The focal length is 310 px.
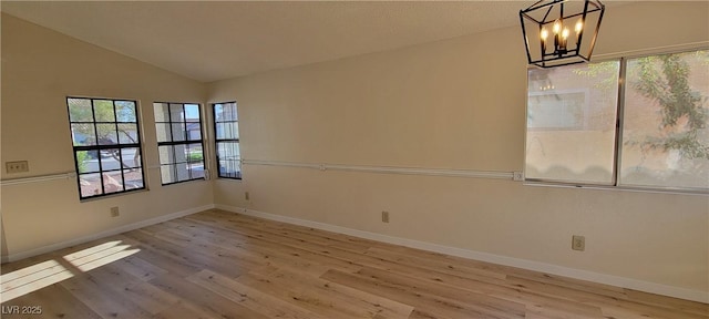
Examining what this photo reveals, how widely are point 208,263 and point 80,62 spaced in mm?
2999

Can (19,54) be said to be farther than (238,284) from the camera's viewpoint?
Yes

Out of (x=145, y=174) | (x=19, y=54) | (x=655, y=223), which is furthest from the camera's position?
(x=145, y=174)

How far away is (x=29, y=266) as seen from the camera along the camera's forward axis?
3270mm

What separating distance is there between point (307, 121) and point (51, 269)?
10.3 feet

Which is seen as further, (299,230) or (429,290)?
(299,230)

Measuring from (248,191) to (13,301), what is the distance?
2.78 meters

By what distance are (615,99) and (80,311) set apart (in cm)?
463

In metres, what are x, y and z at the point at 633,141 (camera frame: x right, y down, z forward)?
(2.24, -0.15, 2.49)

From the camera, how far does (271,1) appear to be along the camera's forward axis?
8.65ft

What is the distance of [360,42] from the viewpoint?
3314 millimetres

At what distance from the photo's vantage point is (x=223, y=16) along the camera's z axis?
2.92 meters

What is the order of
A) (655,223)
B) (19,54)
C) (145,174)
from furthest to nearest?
(145,174) > (19,54) > (655,223)

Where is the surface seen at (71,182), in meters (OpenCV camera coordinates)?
(-3.49, 0.28, 3.81)

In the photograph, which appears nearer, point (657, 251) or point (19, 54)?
point (657, 251)

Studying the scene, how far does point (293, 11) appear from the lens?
278 cm

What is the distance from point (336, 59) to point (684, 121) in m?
3.23

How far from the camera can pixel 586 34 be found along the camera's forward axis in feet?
8.33

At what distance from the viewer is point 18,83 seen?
3346mm

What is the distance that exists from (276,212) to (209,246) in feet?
3.85

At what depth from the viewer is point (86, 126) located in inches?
157

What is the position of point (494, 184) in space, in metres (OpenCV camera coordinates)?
(1.37, 0.24, 3.02)

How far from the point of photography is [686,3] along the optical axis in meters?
2.24
